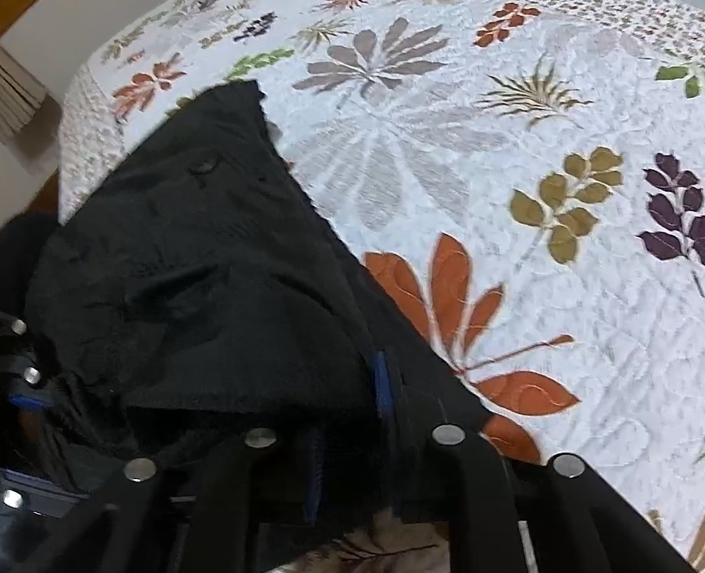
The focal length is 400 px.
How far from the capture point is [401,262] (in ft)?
0.753

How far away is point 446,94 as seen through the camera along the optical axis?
30.0cm

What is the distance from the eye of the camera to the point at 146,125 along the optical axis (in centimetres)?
44.1

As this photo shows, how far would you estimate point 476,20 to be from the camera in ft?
1.139

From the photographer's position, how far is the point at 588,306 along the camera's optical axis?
0.575 ft

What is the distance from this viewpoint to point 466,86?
11.65 inches

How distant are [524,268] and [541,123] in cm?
12.3

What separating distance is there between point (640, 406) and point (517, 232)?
118 mm

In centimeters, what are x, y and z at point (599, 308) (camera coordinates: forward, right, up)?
(17.2, 12.5, -1.3)

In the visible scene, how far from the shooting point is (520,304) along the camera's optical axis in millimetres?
187

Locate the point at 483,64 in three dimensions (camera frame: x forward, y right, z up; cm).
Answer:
(30.5, 12.1, 20.1)

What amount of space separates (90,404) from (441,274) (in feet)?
0.628

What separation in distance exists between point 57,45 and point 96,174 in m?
1.234

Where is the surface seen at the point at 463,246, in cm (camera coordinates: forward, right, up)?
(22.0, 6.3, 2.3)

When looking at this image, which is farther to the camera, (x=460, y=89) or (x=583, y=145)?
(x=460, y=89)

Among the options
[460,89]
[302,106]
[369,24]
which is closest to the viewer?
[460,89]

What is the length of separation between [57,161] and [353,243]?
5.689ft

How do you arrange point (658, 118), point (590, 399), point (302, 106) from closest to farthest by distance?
point (590, 399) → point (658, 118) → point (302, 106)

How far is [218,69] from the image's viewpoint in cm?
46.3

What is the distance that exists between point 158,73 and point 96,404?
59.0 cm

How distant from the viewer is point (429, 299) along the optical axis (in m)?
0.213

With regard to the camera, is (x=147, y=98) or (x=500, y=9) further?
(x=147, y=98)

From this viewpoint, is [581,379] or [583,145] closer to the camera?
[581,379]
